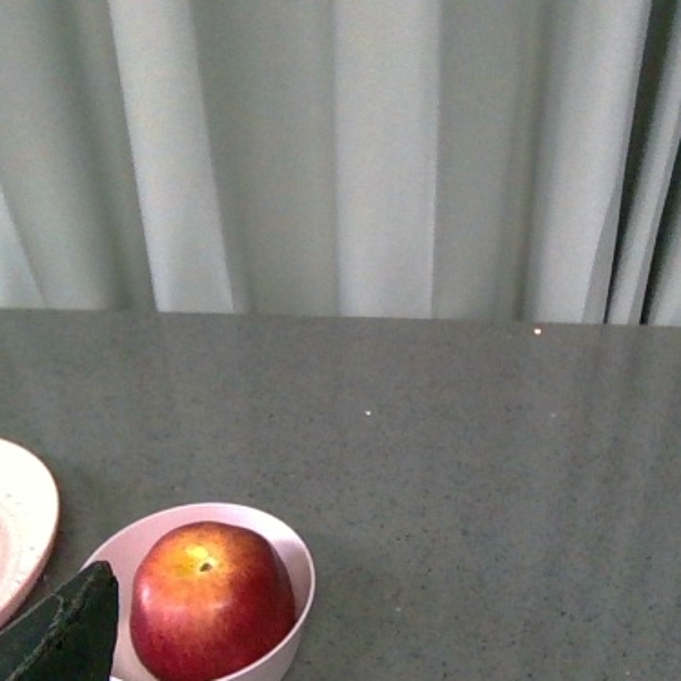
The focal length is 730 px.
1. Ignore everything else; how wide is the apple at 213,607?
7.9 centimetres.
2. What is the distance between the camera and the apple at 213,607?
33.6 centimetres.
